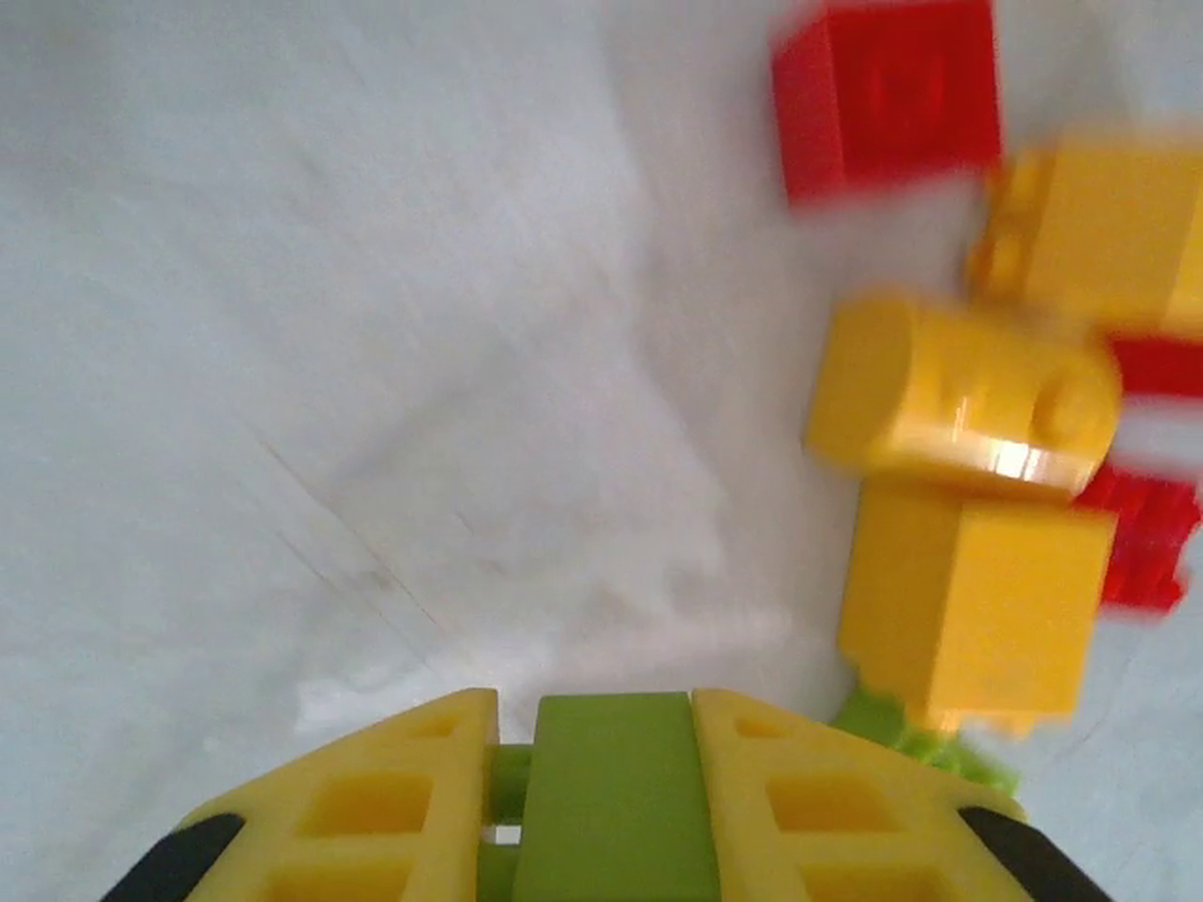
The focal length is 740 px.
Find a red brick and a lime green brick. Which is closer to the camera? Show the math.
Red brick: pixel (886, 96), depth ≈ 12.2 cm
Lime green brick: pixel (611, 808), depth ≈ 6.3 cm
Compare the depths: 6.3 < 12.2
Closer: lime green brick
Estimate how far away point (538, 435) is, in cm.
14.0
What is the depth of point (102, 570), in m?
0.129
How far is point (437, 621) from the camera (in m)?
0.141
